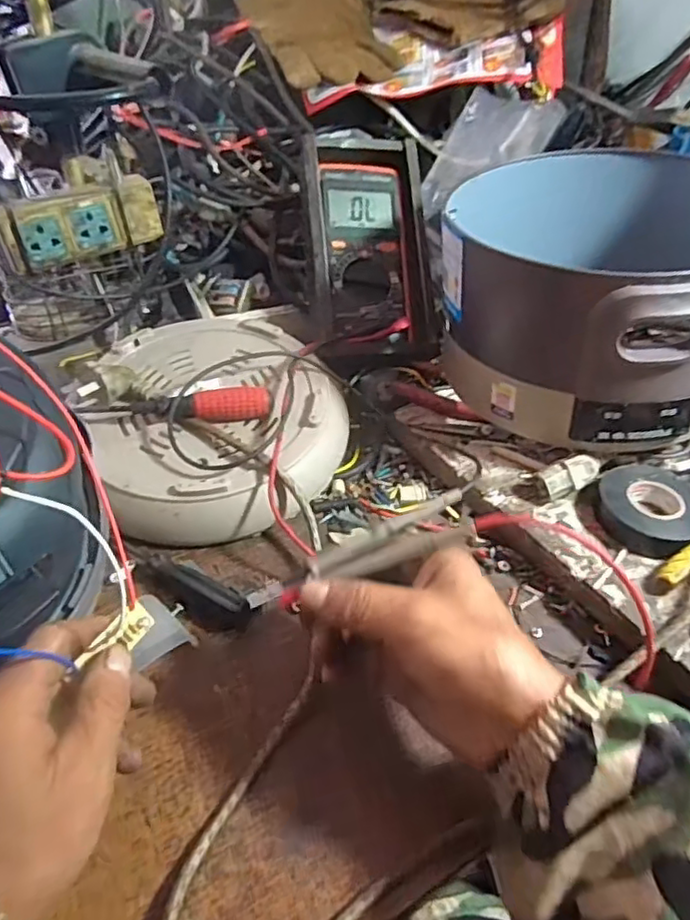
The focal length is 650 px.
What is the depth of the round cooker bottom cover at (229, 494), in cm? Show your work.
Opposite edges: (82, 417), (349, 417)
Real size ≈ 20.9 cm
Size in the image = 349 − 82 = 267 px
Distance from the camera = focal length × real size ÷ size in the image = 650 × 20.9 ÷ 267 = 50.9 cm
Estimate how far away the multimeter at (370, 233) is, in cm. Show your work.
Opposite edges: (366, 137), (379, 355)
Real size ≈ 20.3 cm
Size in the image = √((379 − 366)² + (355 − 137)²) = 218 px
Distance from the camera = focal length × real size ÷ size in the image = 650 × 20.3 ÷ 218 = 60.5 cm
